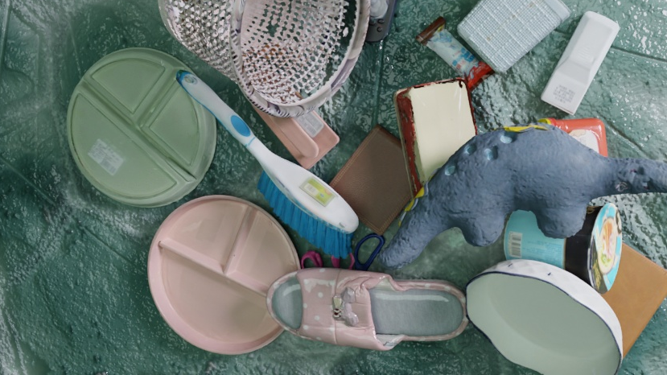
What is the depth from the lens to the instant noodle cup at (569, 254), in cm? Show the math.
Edge pixels: (503, 246), (622, 246)
True size across the line of sight ≈ 14.7 cm
Size in pixels = 622 − 503 = 119 px
Focal length ≈ 740 px
Depth = focal length × true size / size in pixels = 740 × 14.7 / 119 = 91.4 cm
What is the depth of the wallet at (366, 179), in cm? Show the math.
Edge pixels: (401, 142), (350, 206)
True size across the line of sight ≈ 10.9 cm
Size in pixels = √((401 − 350)² + (206 − 142)²) = 82 px
Depth = focal length × true size / size in pixels = 740 × 10.9 / 82 = 98.4 cm
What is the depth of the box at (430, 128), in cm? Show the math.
Edge pixels: (400, 89), (419, 190)
True size across the line of sight ≈ 12.9 cm
Size in pixels = √((419 − 400)² + (190 − 89)²) = 103 px
Depth = focal length × true size / size in pixels = 740 × 12.9 / 103 = 92.7 cm
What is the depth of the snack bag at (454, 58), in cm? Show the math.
Edge pixels: (427, 26), (480, 81)
True size across the line of sight ≈ 9.9 cm
Size in pixels = √((480 − 427)² + (81 − 26)²) = 76 px
Depth = focal length × true size / size in pixels = 740 × 9.9 / 76 = 96.4 cm
